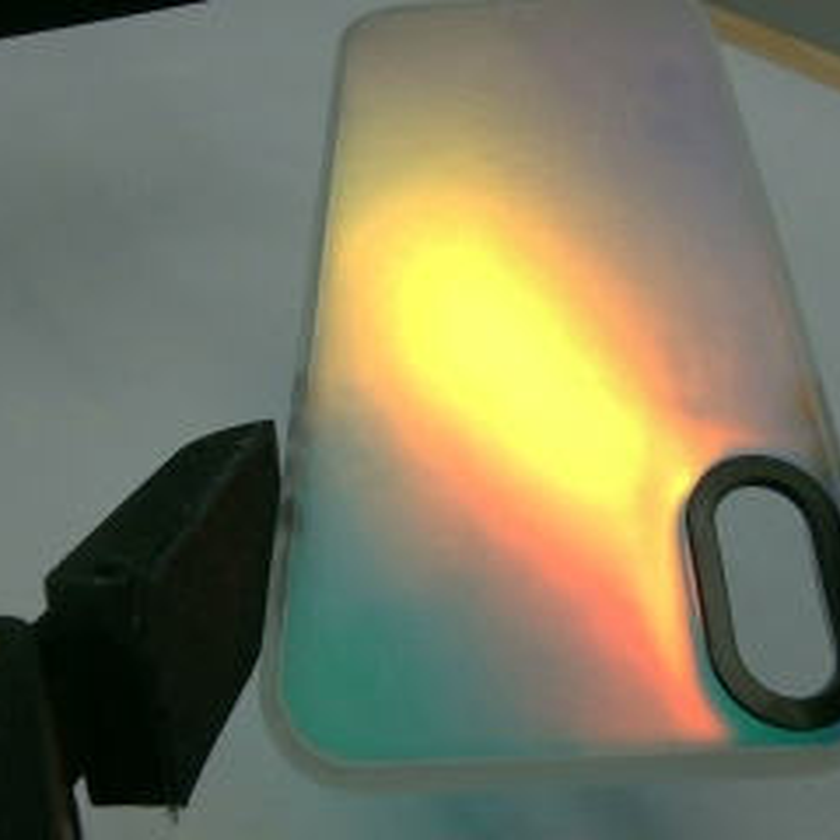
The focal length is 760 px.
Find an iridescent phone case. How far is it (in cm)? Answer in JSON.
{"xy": [558, 383], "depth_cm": 9.2}
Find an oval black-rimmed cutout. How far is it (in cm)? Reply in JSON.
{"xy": [750, 470], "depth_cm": 8.6}
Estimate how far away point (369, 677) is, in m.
0.08
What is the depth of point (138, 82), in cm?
36.4
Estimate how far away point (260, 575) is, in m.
0.08
